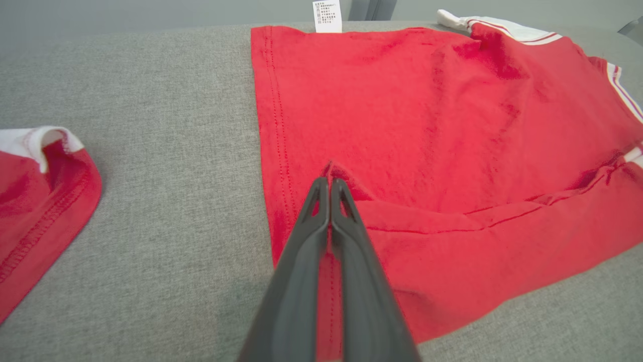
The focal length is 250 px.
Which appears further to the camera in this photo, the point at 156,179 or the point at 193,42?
the point at 193,42

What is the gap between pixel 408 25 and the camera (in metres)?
0.263

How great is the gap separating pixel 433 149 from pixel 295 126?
0.098 m

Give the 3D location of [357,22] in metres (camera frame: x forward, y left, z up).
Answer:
(0.261, -0.042, 0.161)

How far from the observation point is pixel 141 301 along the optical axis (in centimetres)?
11.8

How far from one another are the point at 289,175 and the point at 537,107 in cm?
23.0

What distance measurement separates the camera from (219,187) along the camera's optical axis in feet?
0.484

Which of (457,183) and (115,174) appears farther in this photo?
(457,183)

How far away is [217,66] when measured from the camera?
19.5 cm

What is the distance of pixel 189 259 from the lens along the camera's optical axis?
12.9 cm

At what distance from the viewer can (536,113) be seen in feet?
0.683

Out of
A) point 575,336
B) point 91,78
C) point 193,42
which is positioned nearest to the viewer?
point 575,336

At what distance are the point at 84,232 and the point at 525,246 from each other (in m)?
0.255

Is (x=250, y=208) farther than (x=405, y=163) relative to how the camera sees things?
No

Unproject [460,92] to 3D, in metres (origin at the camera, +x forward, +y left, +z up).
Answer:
(0.197, -0.115, 0.065)

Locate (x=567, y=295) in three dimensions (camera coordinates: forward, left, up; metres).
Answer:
(0.147, -0.160, -0.080)

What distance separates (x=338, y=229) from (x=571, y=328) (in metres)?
0.182

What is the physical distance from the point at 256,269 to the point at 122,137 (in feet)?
0.404

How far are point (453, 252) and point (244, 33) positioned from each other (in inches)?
9.49

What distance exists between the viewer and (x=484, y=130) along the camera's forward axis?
0.619ft

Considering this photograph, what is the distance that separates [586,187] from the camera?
0.176 metres

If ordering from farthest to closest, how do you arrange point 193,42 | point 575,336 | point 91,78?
point 193,42, point 91,78, point 575,336

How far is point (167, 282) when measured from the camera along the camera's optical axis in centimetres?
12.3
